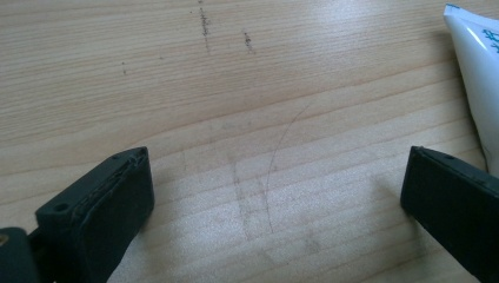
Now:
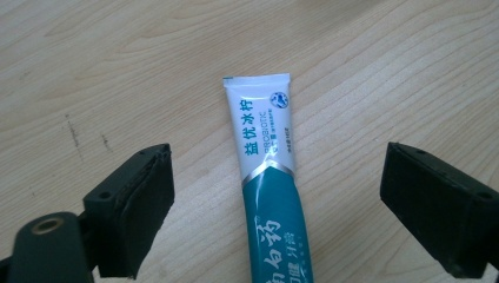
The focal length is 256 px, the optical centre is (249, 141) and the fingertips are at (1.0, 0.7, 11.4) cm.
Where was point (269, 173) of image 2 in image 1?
out of view
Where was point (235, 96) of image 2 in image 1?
[468, 26]
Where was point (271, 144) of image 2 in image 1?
out of view
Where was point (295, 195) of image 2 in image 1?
out of view
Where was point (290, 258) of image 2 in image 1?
out of view
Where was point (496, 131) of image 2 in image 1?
out of view
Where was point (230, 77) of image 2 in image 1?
[455, 6]
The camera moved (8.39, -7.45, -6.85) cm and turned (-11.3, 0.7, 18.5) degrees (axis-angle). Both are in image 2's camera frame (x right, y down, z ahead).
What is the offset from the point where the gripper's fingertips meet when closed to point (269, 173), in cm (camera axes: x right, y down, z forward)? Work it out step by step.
In image 1: out of view, so can't triangulate
Estimated depth: about 15.0 cm
Right of the camera = (x - centre x) * depth / focal length = (269 - 249) * 15.0 / 256 = 1.2 cm
Down from the camera = (y - centre y) * depth / focal length = (173 - 141) * 15.0 / 256 = 1.9 cm
From the fingertips = (right, down, depth) - fingertips = (1.2, 1.9, 15.0) - (1.0, 0.7, 11.4) = (0.2, 1.2, 3.6) cm
Between the fingers? no
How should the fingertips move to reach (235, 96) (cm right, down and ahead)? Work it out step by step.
In image 1: (468, 26)
Lens distortion: small
Without the rotation = (468, 26) rotated by (11.3, -0.7, -18.5) degrees = (432, -116)
Shift in y = -116 - 96 = -212 px
Pixels from centre = -116 - 141 = -257 px
Depth = (focal length * move down - pixels from centre * move ahead) / shift = (256 * (-7.45) - (-257) * (-6.85)) / (-212) = (-1907.2 - 1760.45) / (-212) = -3667.65 / (-212) = 17.3 cm
Right of the camera = (x - centre x) * depth / focal length = (235 - 249) * 17.3 / 256 = -0.9 cm
Down from the camera = (y - centre y) * depth / focal length = (96 - 141) * 17.3 / 256 = -3.0 cm
From the fingertips = (right, down, depth) - fingertips = (-0.9, -3.0, 17.3) - (1.0, 0.7, 11.4) = (-1.9, -3.7, 5.9) cm
Between the fingers? no
